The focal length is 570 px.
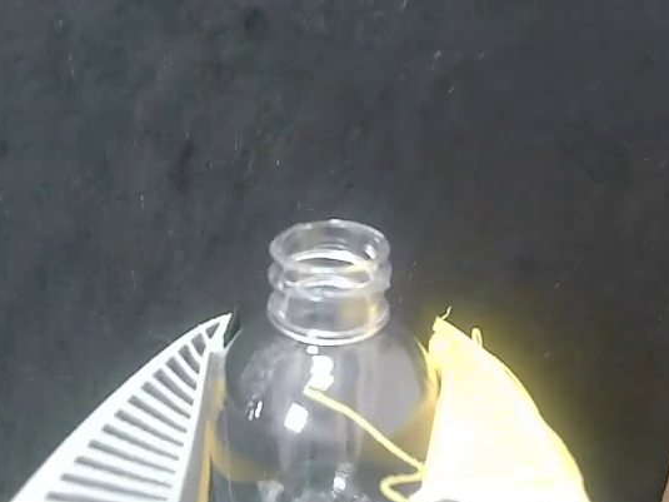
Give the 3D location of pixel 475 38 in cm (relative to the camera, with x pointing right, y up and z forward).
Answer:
(5.3, 8.0, 21.6)

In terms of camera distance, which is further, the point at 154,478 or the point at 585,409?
the point at 585,409

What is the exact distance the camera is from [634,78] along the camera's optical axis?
220mm

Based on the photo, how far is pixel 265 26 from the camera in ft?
0.675

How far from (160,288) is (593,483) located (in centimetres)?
14.6

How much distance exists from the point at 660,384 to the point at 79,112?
21.1cm

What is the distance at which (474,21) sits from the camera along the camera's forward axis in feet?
0.713

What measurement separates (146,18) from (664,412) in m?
0.218

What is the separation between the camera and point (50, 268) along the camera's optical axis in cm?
17.6

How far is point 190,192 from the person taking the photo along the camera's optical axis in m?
0.187

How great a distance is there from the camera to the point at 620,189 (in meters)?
0.205

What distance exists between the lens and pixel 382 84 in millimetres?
206

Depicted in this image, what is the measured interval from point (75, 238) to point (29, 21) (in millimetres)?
81

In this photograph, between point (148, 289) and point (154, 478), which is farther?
point (148, 289)

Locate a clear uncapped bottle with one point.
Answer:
[328, 288]

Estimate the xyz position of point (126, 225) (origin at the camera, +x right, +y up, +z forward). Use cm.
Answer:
(-6.7, 0.8, 18.2)

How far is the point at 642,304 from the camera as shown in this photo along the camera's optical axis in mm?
194

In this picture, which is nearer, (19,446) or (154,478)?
(154,478)
